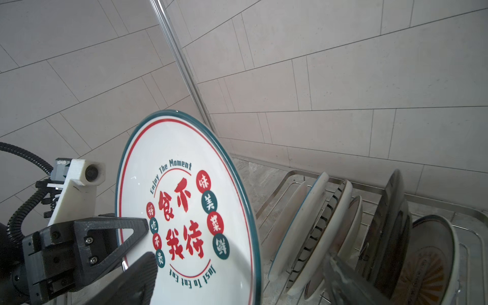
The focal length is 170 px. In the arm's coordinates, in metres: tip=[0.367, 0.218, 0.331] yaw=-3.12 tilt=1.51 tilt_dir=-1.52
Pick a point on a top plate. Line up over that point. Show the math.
Top plate: at (180, 187)
Spot straight below the gripper: (242, 279)
Error right in the image: about -0.047 m
Error up in the image: about 0.070 m
Image right, in the arm's axes = (cos(yaw), sin(yaw)) = (cos(-3.12), sin(-3.12)) = (-1.000, -0.022)
Image up, in the arm's axes = (-sin(yaw), cos(yaw)) = (0.022, -1.000)
Move = error right * image right + error up * image up = -0.047 * (-1.000, -0.022) + 0.070 * (0.022, -1.000) = (0.049, -0.069) m
New position = tip + move = (0.367, 0.218) + (0.049, -0.069) = (0.416, 0.149) m
Distance to move = sqrt(0.049^2 + (-0.069)^2) = 0.085 m
Lined up before the move (within 0.02 m)? 0.085 >= 0.02, so no
